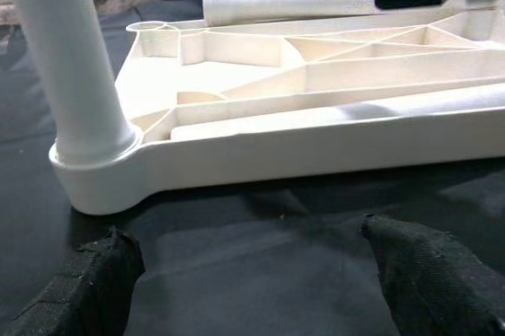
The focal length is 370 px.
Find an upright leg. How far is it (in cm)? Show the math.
Pixel: (75, 84)
Edge pixels: (40, 78), (107, 59)
Apparent span = √((107 − 40)² + (78 − 59)²) = 70 px
True span ≈ 3.2 cm
Depth = focal length × true span ÷ apparent span = 370 × 3.2 ÷ 70 = 16.9 cm
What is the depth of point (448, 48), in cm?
30.1
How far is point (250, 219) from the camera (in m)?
0.198
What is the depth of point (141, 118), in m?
0.221
